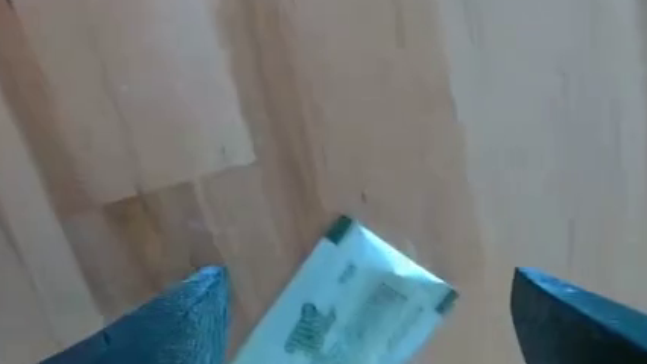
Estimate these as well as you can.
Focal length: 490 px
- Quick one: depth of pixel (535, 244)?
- about 12.1 cm
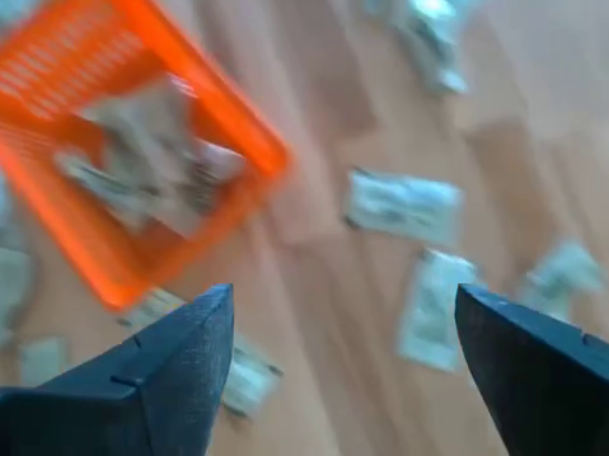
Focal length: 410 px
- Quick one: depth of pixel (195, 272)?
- about 24.8 cm
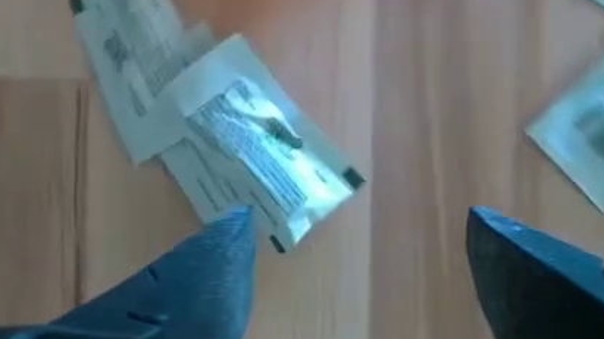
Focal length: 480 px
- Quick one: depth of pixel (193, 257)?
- about 8.0 cm
